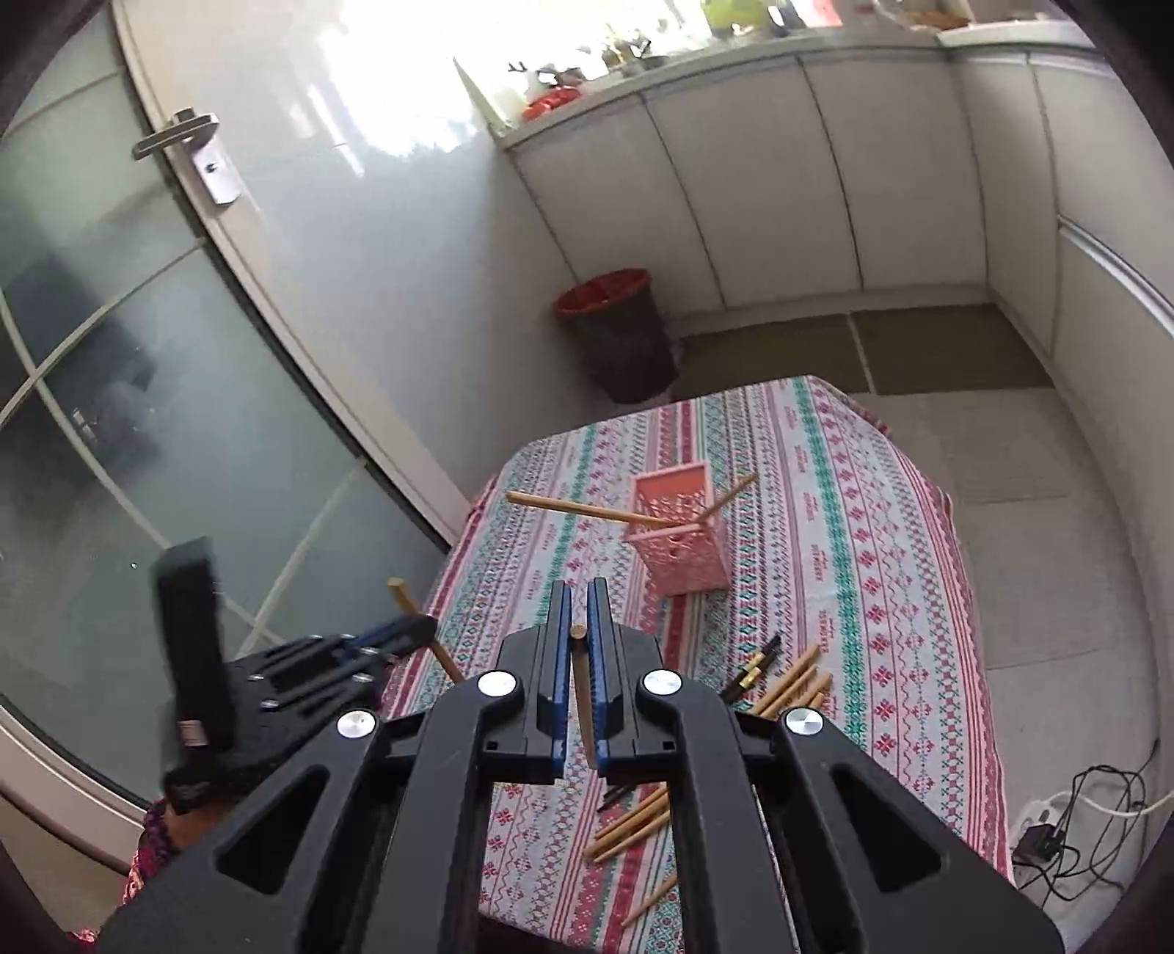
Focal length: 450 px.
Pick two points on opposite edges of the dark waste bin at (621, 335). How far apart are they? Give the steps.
True size ≈ 24.1 cm
Edges: (577, 353), (665, 324)
Size in the image = sqrt((665 - 577)^2 + (353 - 324)^2) = 93 px
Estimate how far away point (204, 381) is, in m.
0.36
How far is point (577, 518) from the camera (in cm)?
57.0
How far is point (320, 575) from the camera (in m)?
0.48
